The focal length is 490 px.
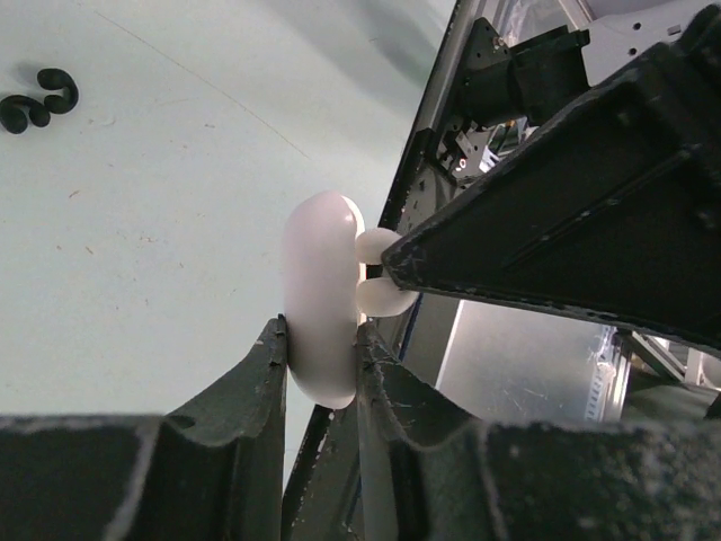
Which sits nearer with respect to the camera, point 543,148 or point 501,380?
point 543,148

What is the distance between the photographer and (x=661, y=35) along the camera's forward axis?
0.387 meters

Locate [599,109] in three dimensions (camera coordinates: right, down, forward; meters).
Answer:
(0.059, -0.040, 0.123)

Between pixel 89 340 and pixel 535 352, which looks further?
pixel 535 352

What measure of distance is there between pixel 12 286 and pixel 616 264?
31.6 cm

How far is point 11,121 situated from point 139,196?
3.33 inches

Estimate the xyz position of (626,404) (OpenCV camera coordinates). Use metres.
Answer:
(0.452, 0.227, 0.846)

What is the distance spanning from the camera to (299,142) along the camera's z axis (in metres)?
0.415

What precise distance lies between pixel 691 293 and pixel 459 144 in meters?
0.432

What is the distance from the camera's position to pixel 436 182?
52.5 centimetres

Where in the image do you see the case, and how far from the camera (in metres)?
[320,264], 0.136 metres

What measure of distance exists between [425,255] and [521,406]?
545mm

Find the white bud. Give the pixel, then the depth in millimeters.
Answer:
[384,298], 154 millimeters

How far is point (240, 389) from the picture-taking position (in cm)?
9.2

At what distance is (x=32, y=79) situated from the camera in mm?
287

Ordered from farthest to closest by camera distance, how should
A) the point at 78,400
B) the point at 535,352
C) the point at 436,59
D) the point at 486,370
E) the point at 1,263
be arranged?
the point at 535,352 > the point at 486,370 > the point at 436,59 > the point at 78,400 > the point at 1,263

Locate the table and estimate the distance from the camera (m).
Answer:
(78,249), 0.304 m

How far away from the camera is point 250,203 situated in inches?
15.15

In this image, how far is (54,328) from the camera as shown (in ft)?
0.966

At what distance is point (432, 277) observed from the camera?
144mm
